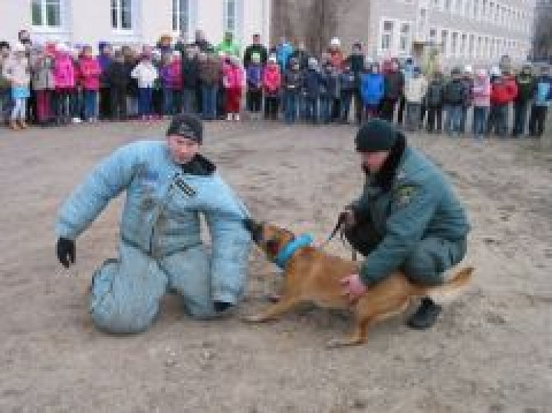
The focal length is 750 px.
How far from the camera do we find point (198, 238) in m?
4.76

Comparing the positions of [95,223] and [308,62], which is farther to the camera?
[308,62]

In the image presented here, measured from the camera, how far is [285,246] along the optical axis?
4.64 metres

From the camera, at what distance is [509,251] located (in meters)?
6.47

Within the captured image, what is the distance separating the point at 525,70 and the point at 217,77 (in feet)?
19.8

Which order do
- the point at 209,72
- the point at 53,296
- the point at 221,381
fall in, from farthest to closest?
the point at 209,72 > the point at 53,296 > the point at 221,381

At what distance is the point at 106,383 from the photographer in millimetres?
3908

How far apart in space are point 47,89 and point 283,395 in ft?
32.3

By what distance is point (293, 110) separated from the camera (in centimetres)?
1485

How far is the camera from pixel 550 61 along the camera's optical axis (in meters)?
63.5

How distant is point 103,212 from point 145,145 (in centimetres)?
277

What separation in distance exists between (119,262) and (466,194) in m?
5.26

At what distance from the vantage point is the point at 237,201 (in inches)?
188

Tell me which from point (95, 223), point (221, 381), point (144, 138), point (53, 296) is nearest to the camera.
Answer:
point (221, 381)

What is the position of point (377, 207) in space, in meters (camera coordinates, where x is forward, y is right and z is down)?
(4.60, 0.62, 0.01)

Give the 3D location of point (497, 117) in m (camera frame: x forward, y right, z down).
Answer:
(14.77, 4.34, -1.75)

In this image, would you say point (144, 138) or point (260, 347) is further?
point (144, 138)

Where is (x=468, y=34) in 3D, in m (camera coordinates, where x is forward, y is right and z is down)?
(50.91, 13.00, -11.61)

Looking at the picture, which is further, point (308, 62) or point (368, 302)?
point (308, 62)

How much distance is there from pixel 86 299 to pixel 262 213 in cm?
254

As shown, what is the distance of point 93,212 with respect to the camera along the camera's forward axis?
15.1ft

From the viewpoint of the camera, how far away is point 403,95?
14.5 metres

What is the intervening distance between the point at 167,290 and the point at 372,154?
1.56m
